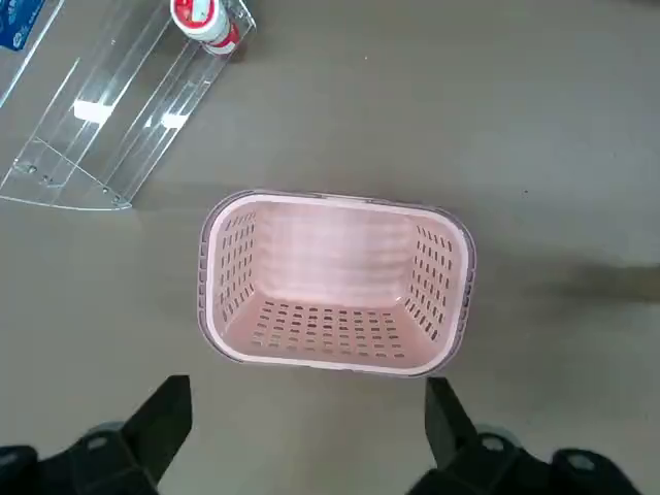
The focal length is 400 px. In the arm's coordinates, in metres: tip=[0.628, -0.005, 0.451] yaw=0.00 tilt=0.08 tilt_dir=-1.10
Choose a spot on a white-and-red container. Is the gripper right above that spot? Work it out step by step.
White-and-red container: at (204, 21)
Where the gripper would land: (320, 229)
Gap right in the image ~ -0.121 m
Gap up in the image ~ 0.244 m
Image right, in the arm's axes = (cos(yaw), sin(yaw)) = (cos(0.00), sin(0.00)) = (1.000, 0.000)
Image up, in the arm's axes = (-sin(yaw), cos(yaw)) = (0.000, 1.000)
Move = gap right * image right + gap up * image up = -0.121 * (1.000, 0.000) + 0.244 * (0.000, 1.000) = (-0.121, 0.244) m
New position = tip + move = (0.628, -0.005) + (-0.121, 0.244) = (0.507, 0.239) m
Distance to move = sqrt((-0.121)**2 + 0.244**2) = 0.272 m
Lined up (within 0.02 m)? 0.272 >= 0.02, so no
